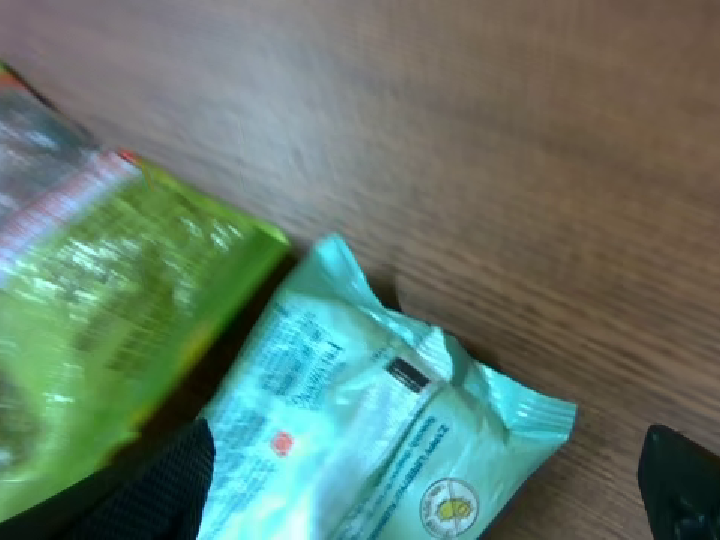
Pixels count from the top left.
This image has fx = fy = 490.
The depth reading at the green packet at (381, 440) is 10.7 cm.
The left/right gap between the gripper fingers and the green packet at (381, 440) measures 1.0 cm to the left.
